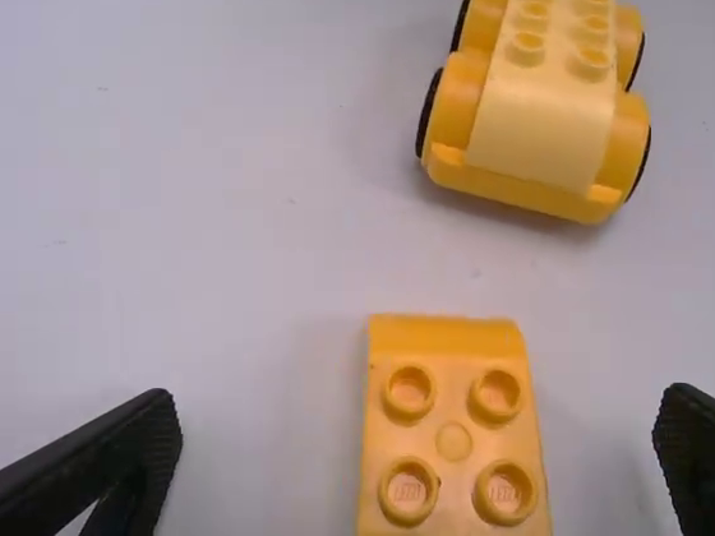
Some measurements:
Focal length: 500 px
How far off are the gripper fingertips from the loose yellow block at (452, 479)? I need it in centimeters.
About 1.5 centimeters.
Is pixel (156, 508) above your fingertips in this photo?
No.
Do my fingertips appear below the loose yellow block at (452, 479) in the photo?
No.
